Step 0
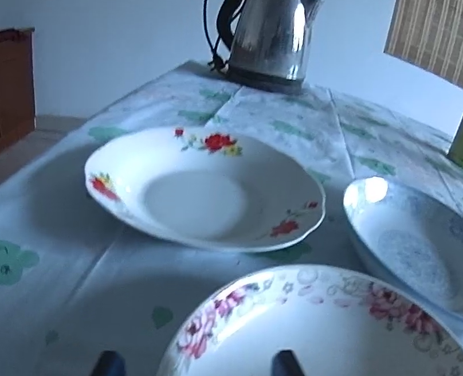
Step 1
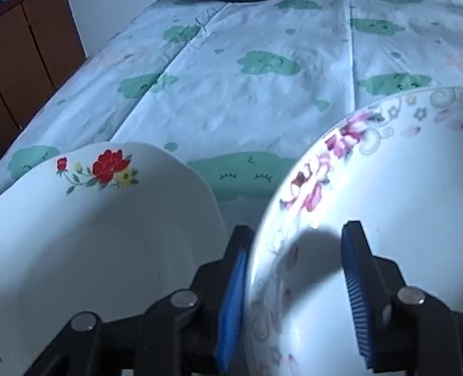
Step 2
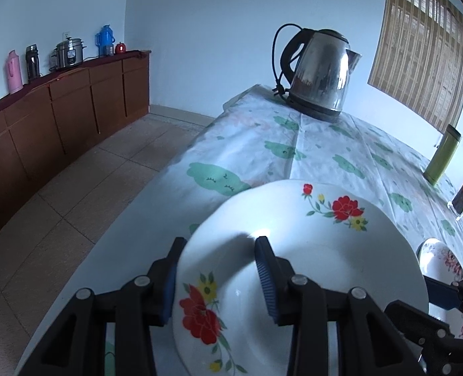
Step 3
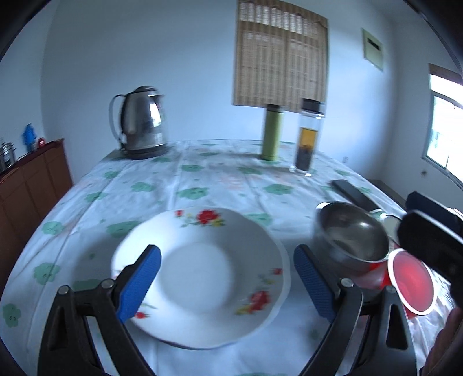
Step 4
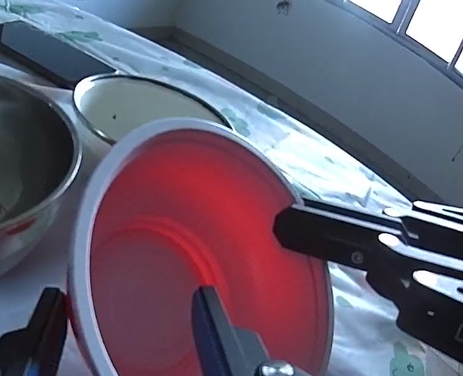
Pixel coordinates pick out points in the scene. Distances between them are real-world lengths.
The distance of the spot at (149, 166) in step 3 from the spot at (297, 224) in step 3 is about 16.2 inches.
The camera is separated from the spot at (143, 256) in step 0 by 8.2 inches.
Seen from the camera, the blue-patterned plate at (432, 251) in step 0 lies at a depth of 11.0 inches.
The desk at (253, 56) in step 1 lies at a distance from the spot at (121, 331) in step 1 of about 11.6 inches.
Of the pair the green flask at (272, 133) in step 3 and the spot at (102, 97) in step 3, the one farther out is the spot at (102, 97) in step 3.
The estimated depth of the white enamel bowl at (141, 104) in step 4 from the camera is 11.0 inches.
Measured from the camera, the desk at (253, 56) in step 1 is 12.5 inches away.
